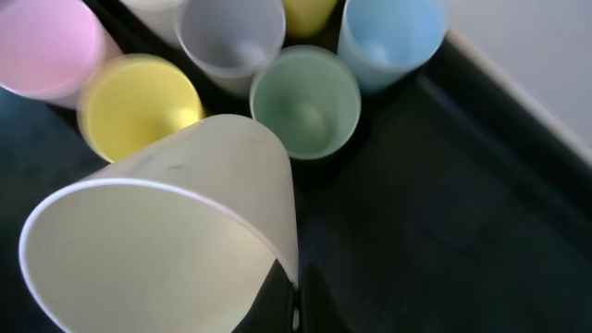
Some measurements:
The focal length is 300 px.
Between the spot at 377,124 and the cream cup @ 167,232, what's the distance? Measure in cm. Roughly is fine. I'd say 26 centimetres.
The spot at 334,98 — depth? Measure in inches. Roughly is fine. 11 inches or so.
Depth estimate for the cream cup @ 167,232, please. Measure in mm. It's about 133 millimetres away.
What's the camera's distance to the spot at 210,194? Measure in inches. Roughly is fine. The depth is 3 inches.
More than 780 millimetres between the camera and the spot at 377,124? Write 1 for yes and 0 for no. 0
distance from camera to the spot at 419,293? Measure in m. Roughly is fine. Its depth is about 0.32 metres.
